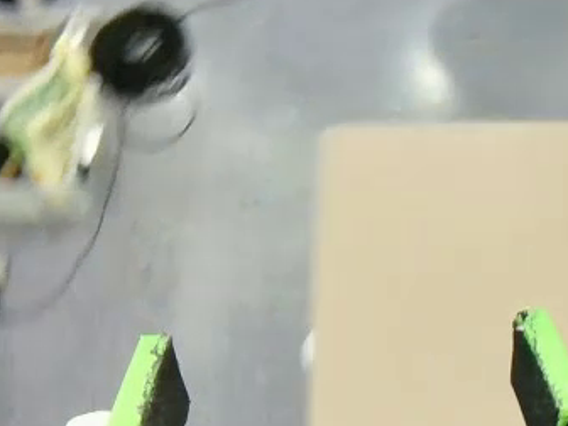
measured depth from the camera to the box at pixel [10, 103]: 1.48 m
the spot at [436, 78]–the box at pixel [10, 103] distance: 1.24 m
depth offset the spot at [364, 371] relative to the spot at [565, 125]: -0.09 m
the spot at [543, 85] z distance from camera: 1.74 m
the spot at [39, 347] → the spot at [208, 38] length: 1.14 m
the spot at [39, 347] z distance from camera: 1.55 m
